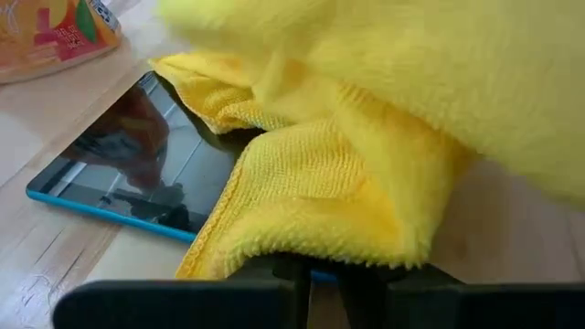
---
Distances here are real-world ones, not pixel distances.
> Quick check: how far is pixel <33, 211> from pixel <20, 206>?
1.0 centimeters.
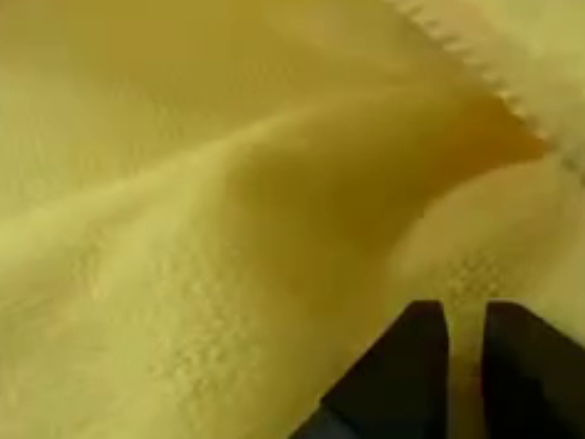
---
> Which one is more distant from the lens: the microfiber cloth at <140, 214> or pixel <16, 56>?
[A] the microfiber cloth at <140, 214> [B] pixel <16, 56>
B
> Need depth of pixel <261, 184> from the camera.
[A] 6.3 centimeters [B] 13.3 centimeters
B
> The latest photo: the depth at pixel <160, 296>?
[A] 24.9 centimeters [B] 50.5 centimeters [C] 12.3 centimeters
C
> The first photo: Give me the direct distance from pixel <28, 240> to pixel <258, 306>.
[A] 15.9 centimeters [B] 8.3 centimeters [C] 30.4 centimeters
A
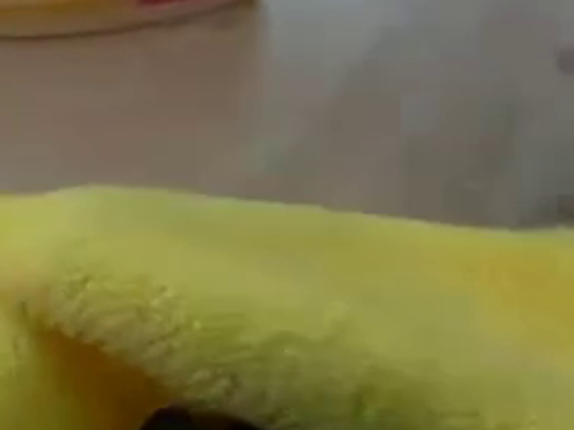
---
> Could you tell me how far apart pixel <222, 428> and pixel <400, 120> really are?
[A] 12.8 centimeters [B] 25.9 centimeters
A
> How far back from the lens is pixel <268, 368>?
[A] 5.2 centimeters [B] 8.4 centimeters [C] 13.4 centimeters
B
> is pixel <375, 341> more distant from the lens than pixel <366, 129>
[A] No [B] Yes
A
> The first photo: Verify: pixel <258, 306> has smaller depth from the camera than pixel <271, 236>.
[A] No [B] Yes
B
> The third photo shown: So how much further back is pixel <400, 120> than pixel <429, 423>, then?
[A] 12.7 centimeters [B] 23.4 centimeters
A
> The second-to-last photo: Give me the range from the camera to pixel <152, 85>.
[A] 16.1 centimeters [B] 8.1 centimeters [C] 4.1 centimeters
A
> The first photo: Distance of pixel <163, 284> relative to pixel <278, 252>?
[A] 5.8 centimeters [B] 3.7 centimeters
B
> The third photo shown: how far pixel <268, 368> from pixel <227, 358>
0.5 centimeters.
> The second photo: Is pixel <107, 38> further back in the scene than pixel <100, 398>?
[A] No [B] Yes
B
